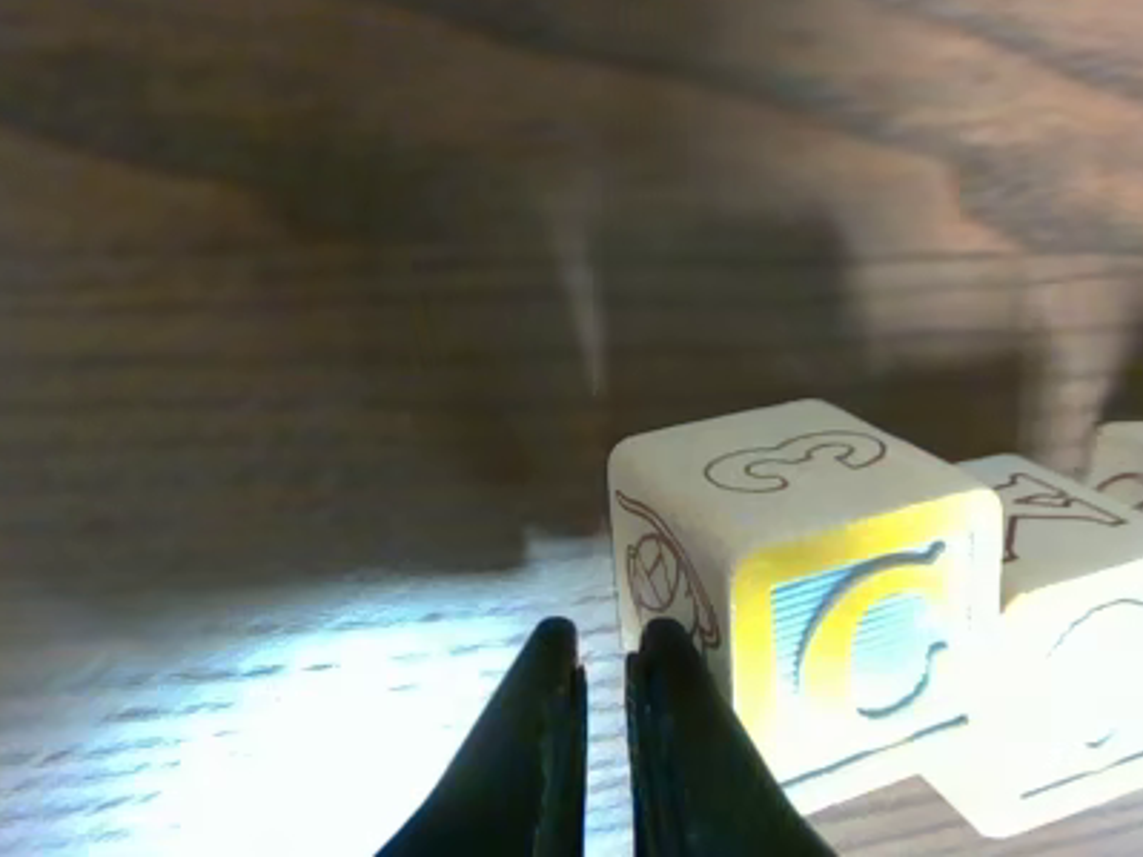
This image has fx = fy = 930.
Can you estimate how wide the yellow-faced cube at (806, 537) actually is?
Looks like 3.9 cm.
How far away does the yellow-faced cube at (806, 537) sit from the point where this was shot?
The depth is 8.2 cm.
